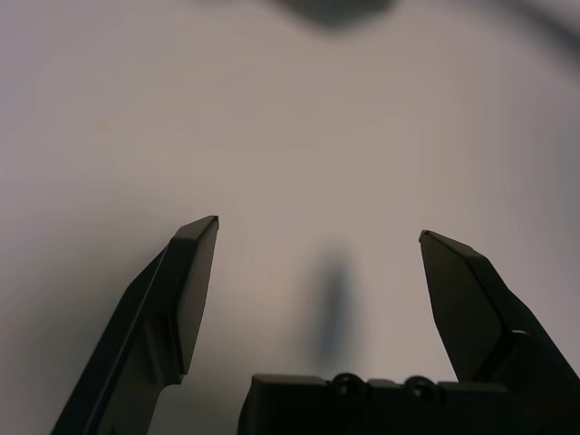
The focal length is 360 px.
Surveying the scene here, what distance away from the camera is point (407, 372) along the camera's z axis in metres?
0.188

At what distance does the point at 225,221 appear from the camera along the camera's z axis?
0.638 ft

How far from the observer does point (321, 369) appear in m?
0.180
